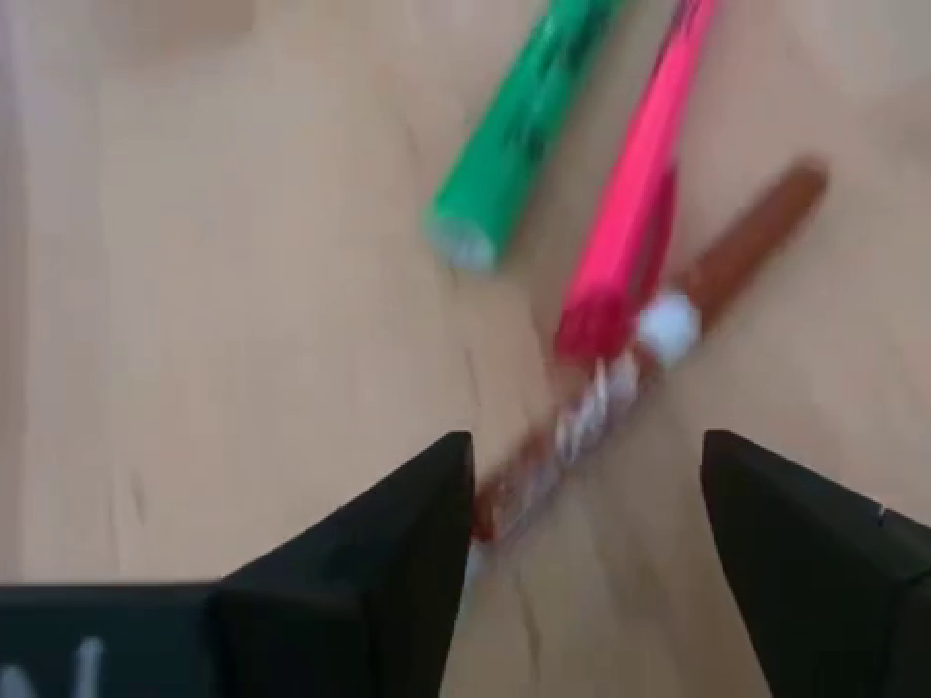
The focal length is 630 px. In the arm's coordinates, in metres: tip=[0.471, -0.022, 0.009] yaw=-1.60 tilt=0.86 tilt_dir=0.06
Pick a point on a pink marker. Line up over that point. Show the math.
Pink marker: at (639, 185)
Spot straight below the gripper: (596, 480)
Offset right in the image ≈ 0.011 m
Offset up in the image ≈ 0.055 m
Image right, in the arm's axes = (cos(yaw), sin(yaw)) = (cos(-1.60), sin(-1.60)) = (-0.029, -1.000)
Image up, in the arm's axes = (-sin(yaw), cos(yaw)) = (1.000, -0.029)
Move = offset right × image right + offset up × image up = 0.011 × (-0.029, -1.000) + 0.055 × (1.000, -0.029) = (0.055, -0.013) m
New position = tip + move = (0.471, -0.022) + (0.055, -0.013) = (0.526, -0.035) m
Length of the move = √(0.055² + (-0.013)²) = 0.057 m
Lined up already (within 0.02 m)? 0.057 ≥ 0.02, so no
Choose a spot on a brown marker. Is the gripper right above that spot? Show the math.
Brown marker: at (658, 338)
Spot straight below the gripper: (596, 480)
Offset right in the image ≈ 0.013 m
Offset up in the image ≈ 0.024 m
Image right, in the arm's axes = (cos(yaw), sin(yaw)) = (cos(-1.60), sin(-1.60)) = (-0.029, -1.000)
Image up, in the arm's axes = (-sin(yaw), cos(yaw)) = (1.000, -0.029)
Move = offset right × image right + offset up × image up = 0.013 × (-0.029, -1.000) + 0.024 × (1.000, -0.029) = (0.024, -0.014) m
New position = tip + move = (0.471, -0.022) + (0.024, -0.014) = (0.495, -0.036) m
Length of the move = √(0.024² + (-0.014)²) = 0.028 m
Lined up (within 0.02 m)? 0.028 ≥ 0.02, so no
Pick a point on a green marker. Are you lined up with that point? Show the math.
Green marker: at (522, 125)
Spot straight below the gripper: (596, 480)
Offset right in the image ≈ -0.012 m
Offset up in the image ≈ 0.076 m
Image right, in the arm's axes = (cos(yaw), sin(yaw)) = (cos(-1.60), sin(-1.60)) = (-0.029, -1.000)
Image up, in the arm's axes = (-sin(yaw), cos(yaw)) = (1.000, -0.029)
Move = offset right × image right + offset up × image up = -0.012 × (-0.029, -1.000) + 0.076 × (1.000, -0.029) = (0.076, 0.010) m
New position = tip + move = (0.471, -0.022) + (0.076, 0.010) = (0.547, -0.012) m
Length of the move = √(0.076² + 0.010²) = 0.077 m
Lined up (within 0.02 m)? 0.077 ≥ 0.02, so no
